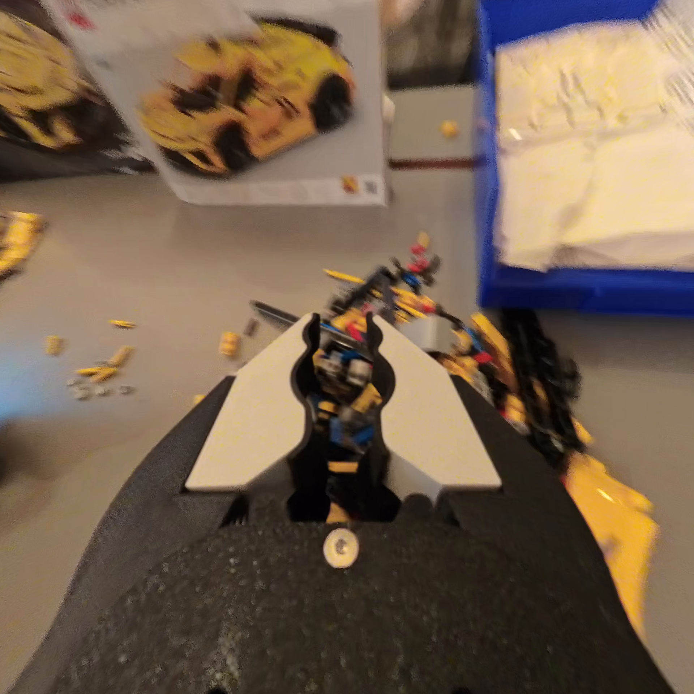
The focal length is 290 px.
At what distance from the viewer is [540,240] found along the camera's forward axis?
0.171m

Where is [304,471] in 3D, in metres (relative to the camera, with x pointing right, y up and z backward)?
(-0.011, -0.032, -0.074)

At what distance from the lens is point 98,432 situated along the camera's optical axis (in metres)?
0.236

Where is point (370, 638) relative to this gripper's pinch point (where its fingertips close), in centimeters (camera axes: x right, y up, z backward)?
(0.4, -5.5, 11.2)

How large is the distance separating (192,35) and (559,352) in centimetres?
36.9

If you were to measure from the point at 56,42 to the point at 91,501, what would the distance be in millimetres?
472

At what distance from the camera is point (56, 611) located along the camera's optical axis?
18.0 centimetres

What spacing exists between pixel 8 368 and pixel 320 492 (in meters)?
0.346

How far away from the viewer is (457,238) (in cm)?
27.1

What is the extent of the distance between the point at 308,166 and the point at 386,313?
190mm

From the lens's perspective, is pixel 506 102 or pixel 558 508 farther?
pixel 506 102

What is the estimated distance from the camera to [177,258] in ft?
1.064

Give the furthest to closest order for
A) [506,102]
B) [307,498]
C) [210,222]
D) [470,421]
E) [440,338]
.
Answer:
1. [210,222]
2. [506,102]
3. [440,338]
4. [307,498]
5. [470,421]

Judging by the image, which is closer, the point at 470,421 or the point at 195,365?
the point at 470,421

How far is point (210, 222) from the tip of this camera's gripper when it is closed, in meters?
0.285

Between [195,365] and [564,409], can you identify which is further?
[195,365]

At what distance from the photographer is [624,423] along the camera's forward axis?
0.584 ft

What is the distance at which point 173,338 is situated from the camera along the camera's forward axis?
0.887ft

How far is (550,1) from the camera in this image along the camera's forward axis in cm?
25.9

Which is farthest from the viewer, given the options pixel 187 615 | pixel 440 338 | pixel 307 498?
pixel 440 338

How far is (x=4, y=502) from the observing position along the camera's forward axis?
220 mm

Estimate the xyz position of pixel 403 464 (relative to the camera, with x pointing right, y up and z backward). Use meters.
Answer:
(0.013, -0.027, -0.068)

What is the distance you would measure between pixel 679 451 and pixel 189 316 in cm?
37.1

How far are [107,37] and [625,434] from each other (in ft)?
1.587

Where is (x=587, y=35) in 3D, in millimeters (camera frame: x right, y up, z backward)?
(213, 275, -257)

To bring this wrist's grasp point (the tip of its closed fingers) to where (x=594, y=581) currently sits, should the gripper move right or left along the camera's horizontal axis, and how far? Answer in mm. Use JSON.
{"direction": "right", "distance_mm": 42}

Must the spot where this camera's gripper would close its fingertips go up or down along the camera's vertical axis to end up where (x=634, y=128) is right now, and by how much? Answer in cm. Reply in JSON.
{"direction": "up", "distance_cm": 14.2}
